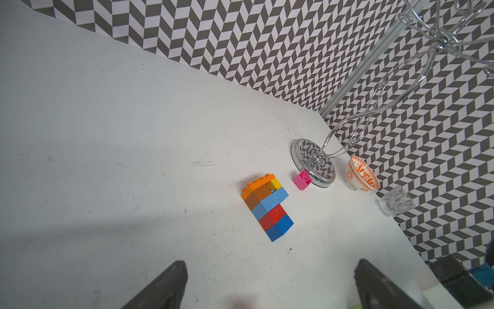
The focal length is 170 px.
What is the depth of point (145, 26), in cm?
35.8
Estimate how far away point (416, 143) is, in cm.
62.5
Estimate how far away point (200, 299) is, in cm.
18.6
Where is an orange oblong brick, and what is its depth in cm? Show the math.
Pixel: (251, 186)
Edges: (241, 195), (271, 174)
Size in pixels = sqrt((271 - 241)**2 + (195 - 174)**2) = 37 px
Actual size ~ 6.5 cm
Distance from the camera = focal length * actual size / size in pixels = 170 * 6.5 / 37 = 29.9 cm
